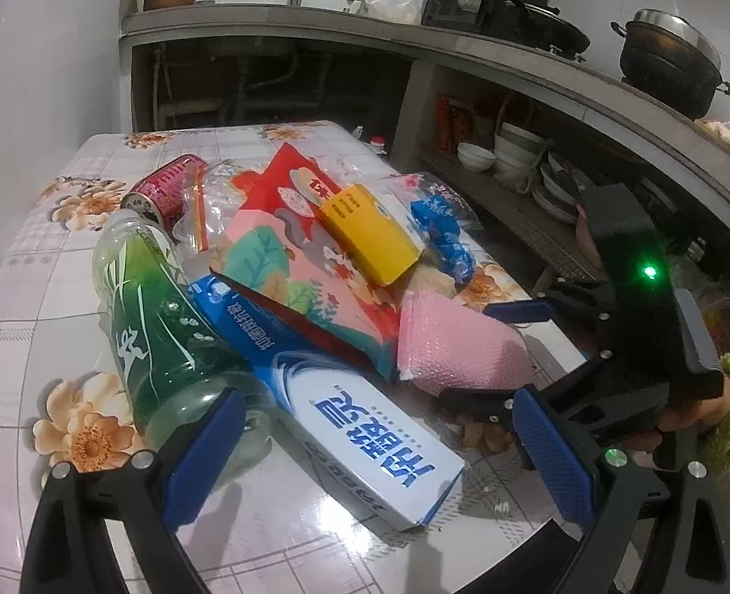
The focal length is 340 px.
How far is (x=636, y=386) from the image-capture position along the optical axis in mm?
113

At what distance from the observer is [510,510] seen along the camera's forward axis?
0.160 metres

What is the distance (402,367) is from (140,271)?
16.6cm

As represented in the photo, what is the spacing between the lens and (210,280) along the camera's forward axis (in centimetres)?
21.1

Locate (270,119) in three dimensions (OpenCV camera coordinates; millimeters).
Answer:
(-422, -776, 1280)

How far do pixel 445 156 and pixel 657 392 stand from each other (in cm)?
104.7

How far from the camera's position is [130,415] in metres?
0.160

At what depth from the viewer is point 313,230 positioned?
0.659 ft

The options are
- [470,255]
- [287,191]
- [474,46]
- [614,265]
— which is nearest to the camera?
[614,265]

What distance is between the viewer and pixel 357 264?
0.223 metres

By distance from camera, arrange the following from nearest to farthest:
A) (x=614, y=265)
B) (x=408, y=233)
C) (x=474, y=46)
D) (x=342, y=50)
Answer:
(x=614, y=265), (x=408, y=233), (x=474, y=46), (x=342, y=50)

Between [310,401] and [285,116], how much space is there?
144.7cm

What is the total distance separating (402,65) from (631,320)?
1544 mm

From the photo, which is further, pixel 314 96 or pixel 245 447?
pixel 314 96

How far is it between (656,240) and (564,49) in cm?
106.0

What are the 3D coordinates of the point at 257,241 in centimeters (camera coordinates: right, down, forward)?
(-5.3, -2.7, 15.7)

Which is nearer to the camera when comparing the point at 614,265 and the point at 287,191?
the point at 614,265

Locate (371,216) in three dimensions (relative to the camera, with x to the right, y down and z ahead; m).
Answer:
(0.004, -0.054, 0.221)

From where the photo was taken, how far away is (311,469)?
0.548 feet

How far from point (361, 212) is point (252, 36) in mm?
1049

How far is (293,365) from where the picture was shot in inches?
6.97

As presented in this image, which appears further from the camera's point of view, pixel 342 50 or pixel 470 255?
pixel 342 50

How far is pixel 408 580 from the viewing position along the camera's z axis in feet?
0.411
